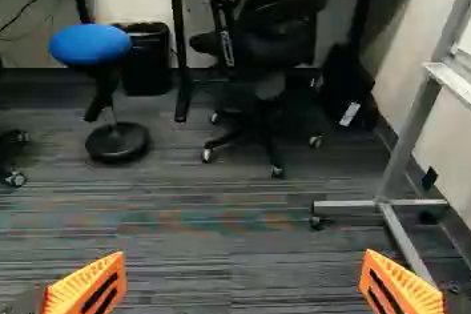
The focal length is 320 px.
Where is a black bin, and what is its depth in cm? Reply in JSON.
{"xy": [145, 64], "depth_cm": 204.8}
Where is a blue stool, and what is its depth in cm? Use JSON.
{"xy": [92, 48], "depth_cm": 124.5}
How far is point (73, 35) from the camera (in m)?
1.288
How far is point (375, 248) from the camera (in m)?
1.244
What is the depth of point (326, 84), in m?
2.130
